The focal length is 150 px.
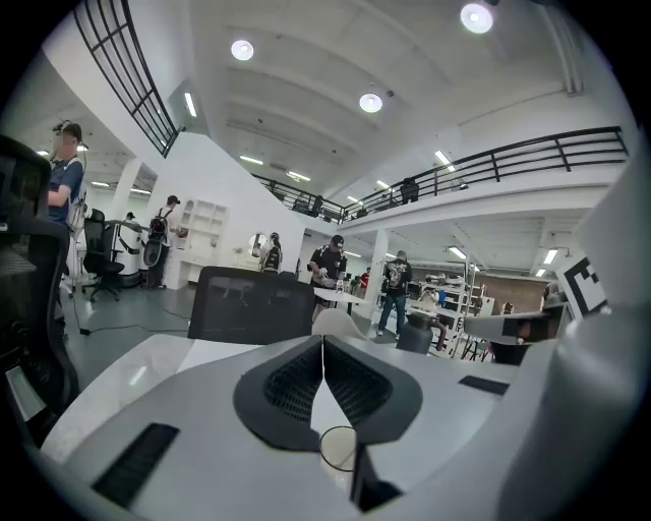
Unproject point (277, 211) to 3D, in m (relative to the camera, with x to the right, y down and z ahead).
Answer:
(-1.036, -1.174, 3.346)

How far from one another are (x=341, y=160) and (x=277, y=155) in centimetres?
242.9

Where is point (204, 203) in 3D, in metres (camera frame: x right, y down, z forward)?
(-2.433, -1.232, 2.616)

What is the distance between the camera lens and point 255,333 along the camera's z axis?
1.639 ft

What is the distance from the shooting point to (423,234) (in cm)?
319.5

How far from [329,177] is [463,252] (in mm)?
5351

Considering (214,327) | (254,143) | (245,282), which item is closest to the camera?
(214,327)

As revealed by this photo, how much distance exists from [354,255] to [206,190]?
4.813m

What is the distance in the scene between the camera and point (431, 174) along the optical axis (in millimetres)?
2692

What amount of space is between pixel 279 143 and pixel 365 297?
18.956 ft

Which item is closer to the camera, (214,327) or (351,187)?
(214,327)

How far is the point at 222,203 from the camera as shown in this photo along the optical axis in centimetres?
278.2

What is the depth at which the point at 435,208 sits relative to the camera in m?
2.278

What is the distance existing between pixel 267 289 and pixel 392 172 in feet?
18.347

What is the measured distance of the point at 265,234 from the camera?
3.260 m

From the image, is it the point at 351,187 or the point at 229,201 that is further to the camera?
the point at 351,187

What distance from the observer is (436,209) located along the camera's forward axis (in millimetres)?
2262

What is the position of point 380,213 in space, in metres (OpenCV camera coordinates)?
(1.414, -1.190, 3.487)

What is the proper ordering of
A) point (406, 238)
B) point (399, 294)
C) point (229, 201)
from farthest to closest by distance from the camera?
1. point (406, 238)
2. point (229, 201)
3. point (399, 294)

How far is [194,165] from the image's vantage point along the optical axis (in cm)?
241.9

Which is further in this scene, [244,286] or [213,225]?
[213,225]

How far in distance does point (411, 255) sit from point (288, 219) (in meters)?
4.048

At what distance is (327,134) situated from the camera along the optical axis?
412.9 centimetres
